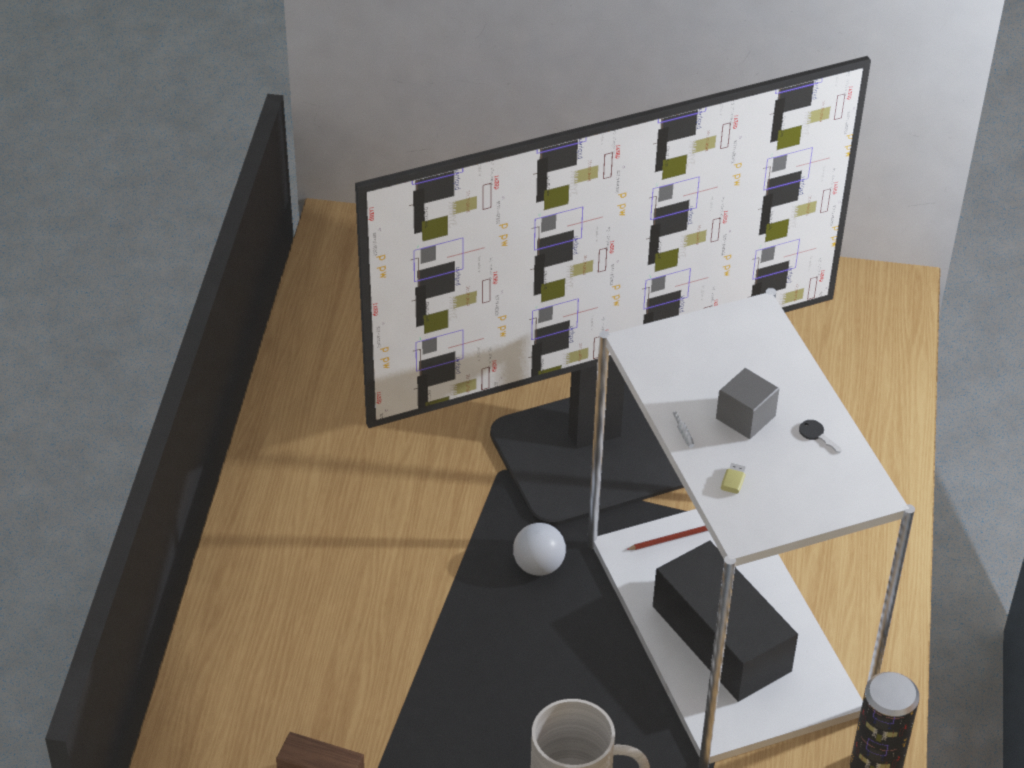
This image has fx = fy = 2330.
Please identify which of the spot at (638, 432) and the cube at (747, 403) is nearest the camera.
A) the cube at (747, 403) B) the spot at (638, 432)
A
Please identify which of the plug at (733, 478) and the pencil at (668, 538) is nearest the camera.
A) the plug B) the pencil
A
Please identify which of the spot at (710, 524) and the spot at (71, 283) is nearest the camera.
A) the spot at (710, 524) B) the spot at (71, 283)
A
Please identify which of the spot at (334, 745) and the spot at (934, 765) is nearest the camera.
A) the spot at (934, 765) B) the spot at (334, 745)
B
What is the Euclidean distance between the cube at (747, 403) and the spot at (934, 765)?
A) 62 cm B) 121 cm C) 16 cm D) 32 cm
B
